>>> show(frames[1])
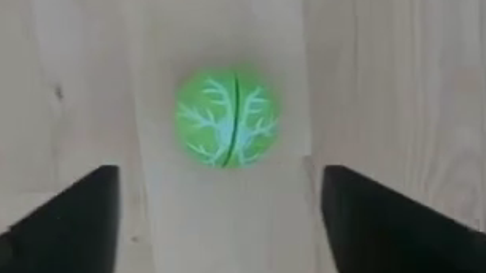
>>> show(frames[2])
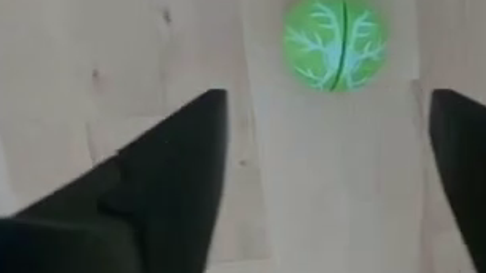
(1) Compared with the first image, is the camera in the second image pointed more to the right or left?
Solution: left
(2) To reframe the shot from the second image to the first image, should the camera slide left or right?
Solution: right
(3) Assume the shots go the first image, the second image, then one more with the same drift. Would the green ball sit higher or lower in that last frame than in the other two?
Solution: higher
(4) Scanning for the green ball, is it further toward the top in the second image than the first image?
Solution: yes
